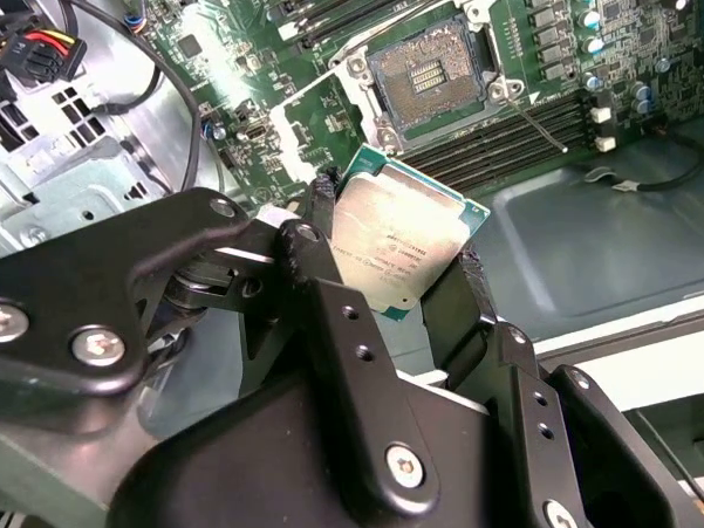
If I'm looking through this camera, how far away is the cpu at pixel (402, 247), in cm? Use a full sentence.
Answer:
The cpu at pixel (402, 247) is at a depth of 15 centimetres.
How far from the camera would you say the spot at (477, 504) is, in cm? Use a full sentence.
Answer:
From the lens, the spot at (477, 504) is about 7 centimetres away.
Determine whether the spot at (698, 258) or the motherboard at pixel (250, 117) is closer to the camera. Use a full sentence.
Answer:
Between the spot at (698, 258) and the motherboard at pixel (250, 117), the lens is nearest to the spot at (698, 258).
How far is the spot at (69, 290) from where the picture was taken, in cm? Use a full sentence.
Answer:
Measured from the camera, the spot at (69, 290) is 7 centimetres away.
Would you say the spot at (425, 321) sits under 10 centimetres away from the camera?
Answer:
No
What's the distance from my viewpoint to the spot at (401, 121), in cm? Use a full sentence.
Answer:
Measured from the camera, the spot at (401, 121) is 29 centimetres away.
